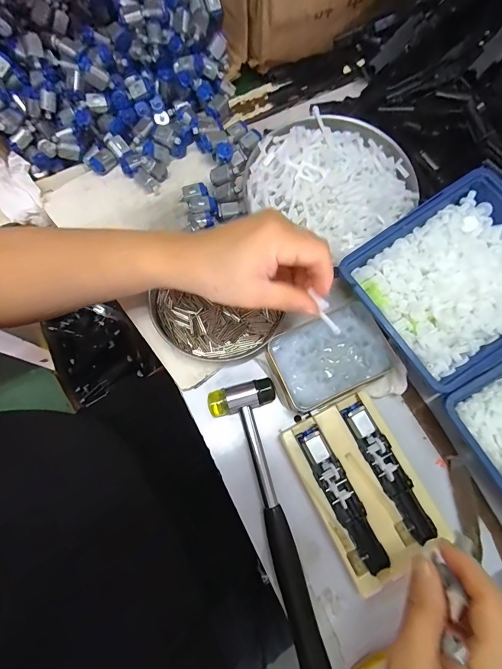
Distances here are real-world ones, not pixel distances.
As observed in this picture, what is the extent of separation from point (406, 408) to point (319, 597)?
0.18 m

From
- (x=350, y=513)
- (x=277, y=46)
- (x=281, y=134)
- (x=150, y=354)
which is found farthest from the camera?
(x=150, y=354)

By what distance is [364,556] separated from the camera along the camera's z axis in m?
0.28

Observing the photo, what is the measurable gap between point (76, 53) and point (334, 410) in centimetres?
46.5

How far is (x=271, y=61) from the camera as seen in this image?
1.426 feet

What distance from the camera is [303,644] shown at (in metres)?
0.27

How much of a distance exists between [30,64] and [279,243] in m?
0.39

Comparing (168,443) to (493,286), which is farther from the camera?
(168,443)

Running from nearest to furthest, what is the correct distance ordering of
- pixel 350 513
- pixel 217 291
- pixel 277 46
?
pixel 217 291 < pixel 350 513 < pixel 277 46

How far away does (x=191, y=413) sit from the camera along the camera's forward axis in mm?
331

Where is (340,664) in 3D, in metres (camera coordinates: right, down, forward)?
(0.070, 0.256, 0.270)

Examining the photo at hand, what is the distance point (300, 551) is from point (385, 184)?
1.190 feet

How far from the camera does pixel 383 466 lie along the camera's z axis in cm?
29.6

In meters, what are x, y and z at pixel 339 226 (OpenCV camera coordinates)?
(0.090, -0.109, 0.354)

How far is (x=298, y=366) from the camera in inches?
12.87

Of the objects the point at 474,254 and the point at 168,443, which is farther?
the point at 168,443

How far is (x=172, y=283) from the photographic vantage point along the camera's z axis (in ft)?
0.83

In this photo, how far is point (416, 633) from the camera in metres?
0.20

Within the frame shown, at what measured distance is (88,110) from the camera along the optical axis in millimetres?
387

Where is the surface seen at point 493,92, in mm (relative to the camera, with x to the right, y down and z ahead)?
(240, -240, 346)

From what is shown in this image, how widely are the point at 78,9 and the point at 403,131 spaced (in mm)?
408

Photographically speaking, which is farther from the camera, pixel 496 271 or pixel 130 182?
pixel 130 182

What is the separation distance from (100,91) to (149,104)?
53mm
